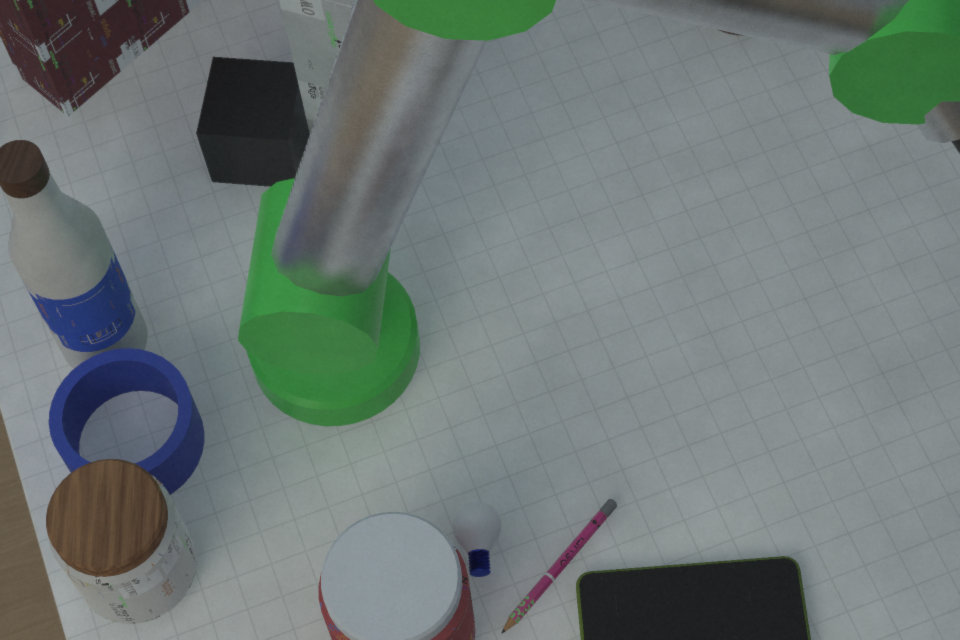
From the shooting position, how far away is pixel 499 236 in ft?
4.35

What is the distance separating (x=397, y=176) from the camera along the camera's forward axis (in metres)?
1.02

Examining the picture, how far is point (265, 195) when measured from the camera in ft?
3.93

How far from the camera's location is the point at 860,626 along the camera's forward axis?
118.6 cm

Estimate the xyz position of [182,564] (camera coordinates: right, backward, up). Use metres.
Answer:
(-0.187, -1.182, -0.153)

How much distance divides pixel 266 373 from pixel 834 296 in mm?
391

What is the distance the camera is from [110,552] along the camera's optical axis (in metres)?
1.12

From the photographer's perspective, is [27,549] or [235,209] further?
[27,549]

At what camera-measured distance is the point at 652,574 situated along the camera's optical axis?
1.20 m

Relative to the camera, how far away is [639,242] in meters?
1.32

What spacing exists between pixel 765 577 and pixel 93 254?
469 mm

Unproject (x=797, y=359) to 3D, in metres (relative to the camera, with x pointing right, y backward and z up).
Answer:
(0.215, -1.273, -0.027)

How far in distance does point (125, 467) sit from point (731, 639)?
390mm

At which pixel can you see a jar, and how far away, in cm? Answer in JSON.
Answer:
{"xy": [121, 541], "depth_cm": 112.7}

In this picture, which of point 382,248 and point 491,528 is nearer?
point 382,248

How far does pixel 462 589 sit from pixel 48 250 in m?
0.33

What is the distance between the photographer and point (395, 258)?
1.32m

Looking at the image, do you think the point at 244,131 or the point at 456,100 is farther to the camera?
the point at 244,131
